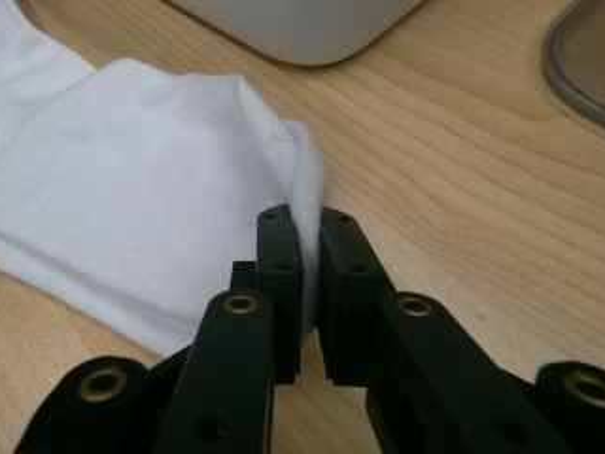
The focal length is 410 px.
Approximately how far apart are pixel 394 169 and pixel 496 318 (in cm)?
5.8

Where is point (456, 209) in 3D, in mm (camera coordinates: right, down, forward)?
(51, -6, 140)

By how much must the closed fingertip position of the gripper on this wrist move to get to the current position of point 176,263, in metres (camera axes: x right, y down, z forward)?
(-0.035, 0.004, 0.000)

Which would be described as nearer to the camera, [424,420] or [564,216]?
[424,420]

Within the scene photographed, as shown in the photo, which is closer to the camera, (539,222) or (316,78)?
(539,222)

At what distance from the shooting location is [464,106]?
0.161 m

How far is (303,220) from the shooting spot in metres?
0.100

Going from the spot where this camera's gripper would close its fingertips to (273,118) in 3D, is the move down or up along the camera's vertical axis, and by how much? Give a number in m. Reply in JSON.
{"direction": "up", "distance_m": 0.044}

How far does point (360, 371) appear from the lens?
0.079 meters

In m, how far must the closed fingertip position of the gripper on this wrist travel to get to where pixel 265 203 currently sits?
0.020

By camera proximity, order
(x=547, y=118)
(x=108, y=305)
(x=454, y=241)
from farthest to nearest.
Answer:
(x=547, y=118)
(x=454, y=241)
(x=108, y=305)

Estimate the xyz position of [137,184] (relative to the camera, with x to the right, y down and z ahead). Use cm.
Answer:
(-5.6, -1.4, 13.4)

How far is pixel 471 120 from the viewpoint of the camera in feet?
0.519

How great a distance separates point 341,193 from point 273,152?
0.097ft

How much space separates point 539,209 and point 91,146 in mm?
157

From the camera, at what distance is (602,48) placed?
0.172 meters

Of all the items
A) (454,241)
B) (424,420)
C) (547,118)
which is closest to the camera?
(424,420)

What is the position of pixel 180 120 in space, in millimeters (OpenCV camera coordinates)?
(-45, -40, 149)

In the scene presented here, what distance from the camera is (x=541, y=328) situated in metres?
0.121

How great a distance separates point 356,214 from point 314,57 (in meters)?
0.069

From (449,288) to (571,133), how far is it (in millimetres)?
79

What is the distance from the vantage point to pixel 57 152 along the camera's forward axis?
0.473 ft

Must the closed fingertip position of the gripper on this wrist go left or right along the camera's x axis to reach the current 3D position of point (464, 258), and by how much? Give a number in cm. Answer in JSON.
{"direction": "right", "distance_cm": 5.0}

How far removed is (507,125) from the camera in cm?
15.7

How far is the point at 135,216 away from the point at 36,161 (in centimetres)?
5.2

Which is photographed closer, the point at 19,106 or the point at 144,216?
the point at 144,216

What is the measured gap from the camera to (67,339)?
0.385ft
